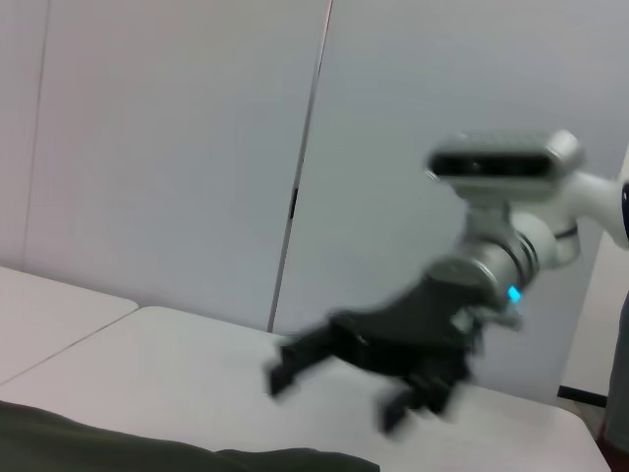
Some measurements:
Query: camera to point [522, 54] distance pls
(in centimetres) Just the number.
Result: 70.2
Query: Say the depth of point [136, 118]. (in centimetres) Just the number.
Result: 80.4
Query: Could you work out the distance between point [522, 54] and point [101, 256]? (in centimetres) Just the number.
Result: 60.7
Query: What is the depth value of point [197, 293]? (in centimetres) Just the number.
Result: 82.7
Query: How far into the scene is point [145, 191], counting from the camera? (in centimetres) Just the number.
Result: 81.8
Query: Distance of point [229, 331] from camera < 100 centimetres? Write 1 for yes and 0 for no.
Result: 1
